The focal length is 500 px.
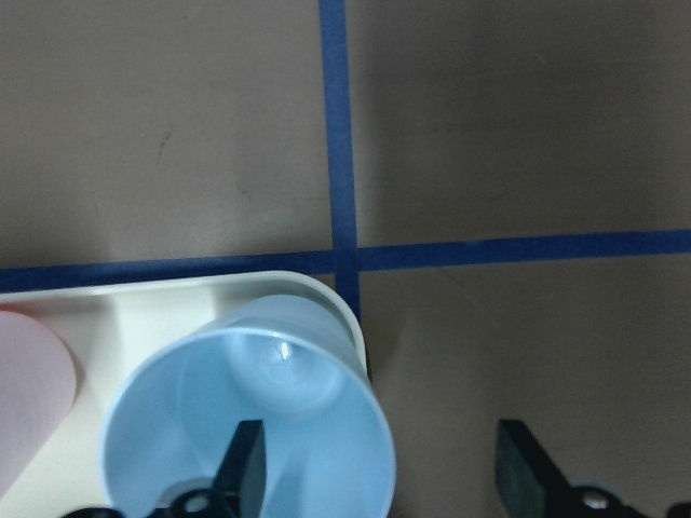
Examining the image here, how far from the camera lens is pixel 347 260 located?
0.20 metres

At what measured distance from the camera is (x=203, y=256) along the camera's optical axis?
20.4 centimetres

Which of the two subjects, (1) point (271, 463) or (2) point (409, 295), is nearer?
(1) point (271, 463)

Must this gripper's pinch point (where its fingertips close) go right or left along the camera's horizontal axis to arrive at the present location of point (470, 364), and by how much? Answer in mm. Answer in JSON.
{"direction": "right", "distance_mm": 39}

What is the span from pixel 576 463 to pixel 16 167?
0.873 ft

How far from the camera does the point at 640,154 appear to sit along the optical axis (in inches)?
7.82

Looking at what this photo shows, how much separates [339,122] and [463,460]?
155 mm

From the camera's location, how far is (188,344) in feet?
0.58

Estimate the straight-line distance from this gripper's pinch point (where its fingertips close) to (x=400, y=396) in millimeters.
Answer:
55

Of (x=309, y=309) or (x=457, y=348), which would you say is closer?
(x=309, y=309)

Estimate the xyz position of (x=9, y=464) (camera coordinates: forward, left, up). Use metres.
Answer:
(0.167, 0.115, -0.069)

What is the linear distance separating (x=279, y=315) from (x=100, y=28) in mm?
129

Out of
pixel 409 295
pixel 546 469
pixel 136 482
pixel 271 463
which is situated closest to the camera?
pixel 546 469

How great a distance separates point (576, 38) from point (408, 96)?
6.7 cm

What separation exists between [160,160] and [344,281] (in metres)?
0.09

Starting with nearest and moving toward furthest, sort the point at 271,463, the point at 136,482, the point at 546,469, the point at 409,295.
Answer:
the point at 546,469
the point at 136,482
the point at 271,463
the point at 409,295

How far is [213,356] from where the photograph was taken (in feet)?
0.65

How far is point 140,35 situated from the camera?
7.45 inches

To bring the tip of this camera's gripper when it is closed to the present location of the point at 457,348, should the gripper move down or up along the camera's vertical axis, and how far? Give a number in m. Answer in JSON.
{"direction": "up", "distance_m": 0.020}

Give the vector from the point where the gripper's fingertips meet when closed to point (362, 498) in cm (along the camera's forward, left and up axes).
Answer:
(-0.3, 0.8, -1.7)

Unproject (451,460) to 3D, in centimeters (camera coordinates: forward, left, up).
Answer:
(22.0, -4.5, -8.9)

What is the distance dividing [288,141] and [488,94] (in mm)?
80

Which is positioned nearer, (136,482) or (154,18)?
(136,482)

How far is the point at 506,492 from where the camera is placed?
14.1 centimetres

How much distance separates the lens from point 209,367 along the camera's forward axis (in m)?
0.20

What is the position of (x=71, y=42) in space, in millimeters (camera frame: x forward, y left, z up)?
(189, 106, 82)

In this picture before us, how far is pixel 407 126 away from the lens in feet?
0.64
